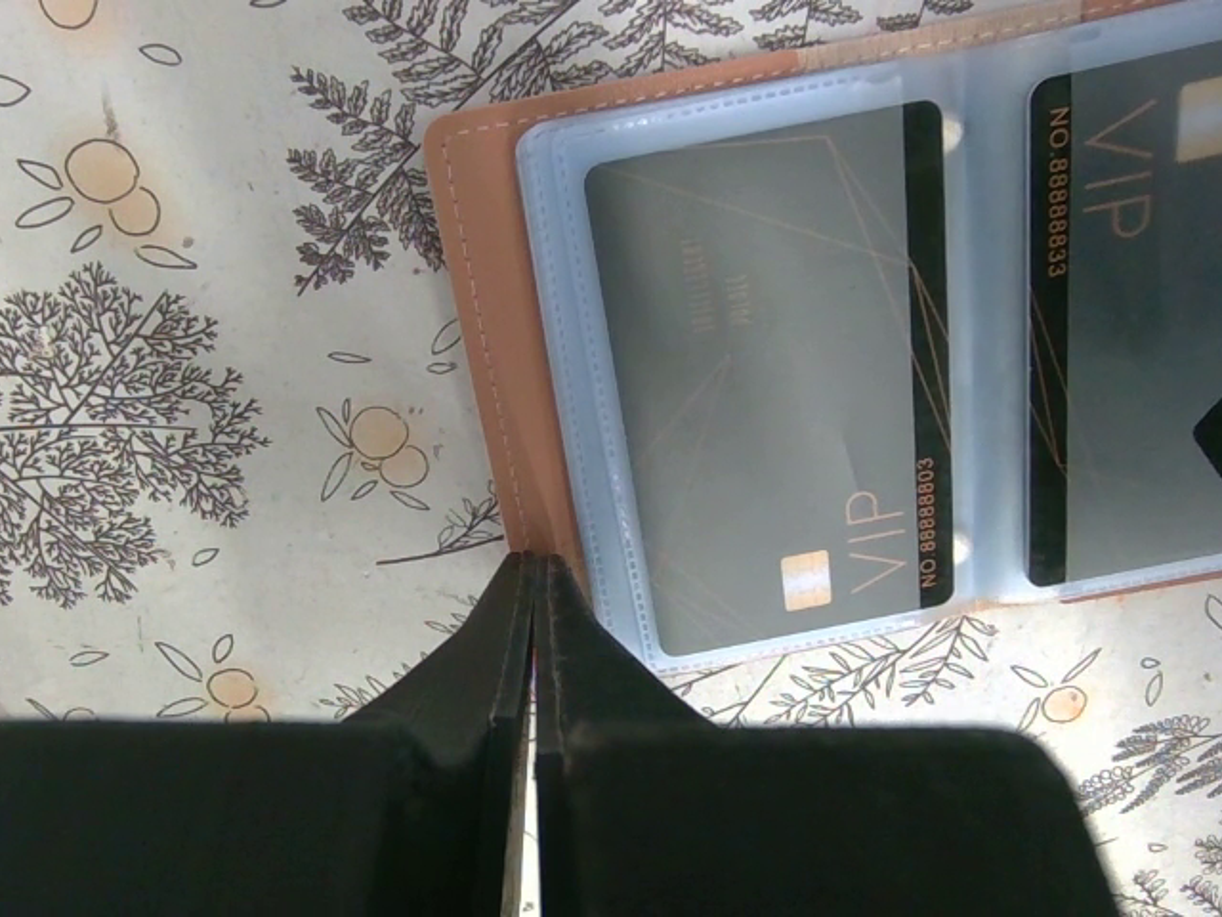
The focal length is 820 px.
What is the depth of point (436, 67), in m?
0.126
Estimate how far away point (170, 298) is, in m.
0.136
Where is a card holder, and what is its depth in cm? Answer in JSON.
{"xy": [846, 396], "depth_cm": 13.3}
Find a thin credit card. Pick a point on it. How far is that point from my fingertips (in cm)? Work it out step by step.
Where the fingertips would meet: at (538, 570), depth ≈ 14.9 cm
Thin credit card: at (768, 234), depth ≈ 12.5 cm
Forward = object depth - fingertip depth = 12.5 - 14.9 = -2.4 cm
Right of the fingertips ≈ 3.5 cm
Down from the fingertips ≈ -5.4 cm
Distance = sqrt(forward^2 + right^2 + down^2) = sqrt((-2.4)^2 + 3.5^2 + (-5.4)^2) = 6.9 cm
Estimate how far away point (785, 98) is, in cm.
11.9
